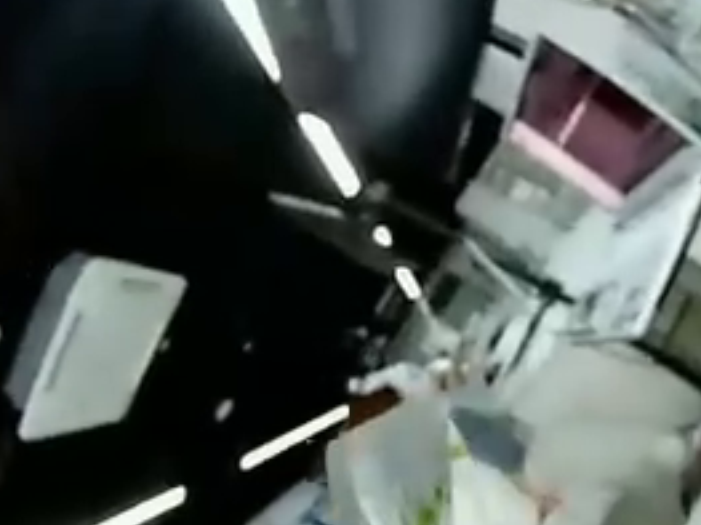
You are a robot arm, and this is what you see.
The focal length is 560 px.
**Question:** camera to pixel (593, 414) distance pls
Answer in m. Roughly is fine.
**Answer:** 1.5

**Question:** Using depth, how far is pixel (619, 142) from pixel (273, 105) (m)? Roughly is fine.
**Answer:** 2.8

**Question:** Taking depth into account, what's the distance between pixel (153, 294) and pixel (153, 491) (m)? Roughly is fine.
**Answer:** 2.2

